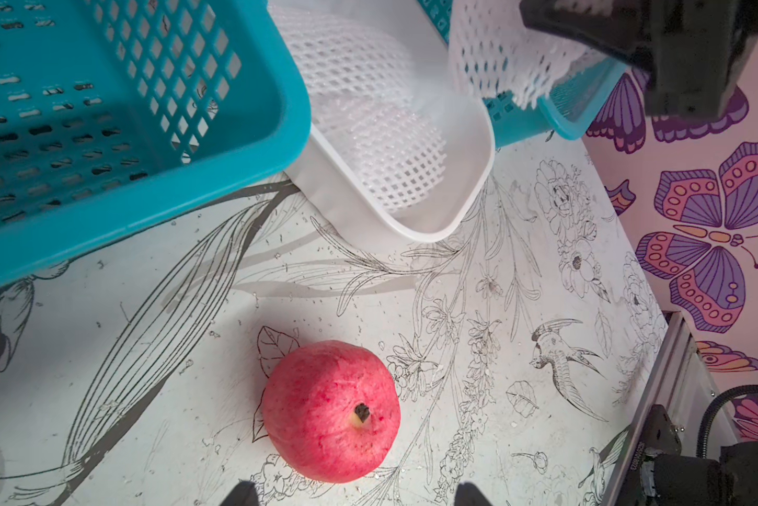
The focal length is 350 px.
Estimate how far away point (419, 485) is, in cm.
26.5
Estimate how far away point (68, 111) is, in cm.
19.2
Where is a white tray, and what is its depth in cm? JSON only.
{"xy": [318, 172], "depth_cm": 22.3}
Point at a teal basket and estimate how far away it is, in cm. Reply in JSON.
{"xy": [84, 114], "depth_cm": 19.6}
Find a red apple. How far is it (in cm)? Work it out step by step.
Location: (329, 404)
Edges: (266, 428), (397, 396)
Size in the image = √((397 - 266)² + (428 - 396)²) = 135 px
Physical size ≈ 7.1 cm
Distance = focal length × physical size / size in the image = 350 × 7.1 / 135 = 18.4 cm
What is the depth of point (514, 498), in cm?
31.3
